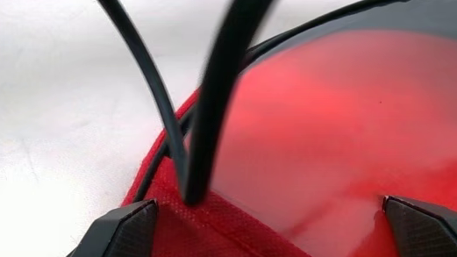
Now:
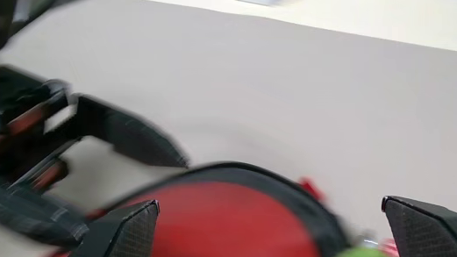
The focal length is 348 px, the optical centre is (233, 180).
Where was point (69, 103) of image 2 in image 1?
out of view
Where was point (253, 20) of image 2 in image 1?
out of view
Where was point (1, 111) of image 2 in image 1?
out of view
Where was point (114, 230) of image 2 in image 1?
on the gripper
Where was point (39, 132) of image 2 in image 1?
out of view
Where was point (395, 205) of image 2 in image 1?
on the gripper
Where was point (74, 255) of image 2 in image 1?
on the gripper
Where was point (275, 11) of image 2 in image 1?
out of view
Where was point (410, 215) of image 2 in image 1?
on the gripper
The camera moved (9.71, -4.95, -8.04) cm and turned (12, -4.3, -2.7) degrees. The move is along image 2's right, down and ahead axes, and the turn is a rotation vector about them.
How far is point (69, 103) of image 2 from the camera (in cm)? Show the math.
In image 1: out of view, so can't triangulate
Estimated depth ≈ 18.9 cm
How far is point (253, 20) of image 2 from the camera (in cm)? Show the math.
In image 1: out of view, so can't triangulate
Estimated depth ≈ 49.2 cm
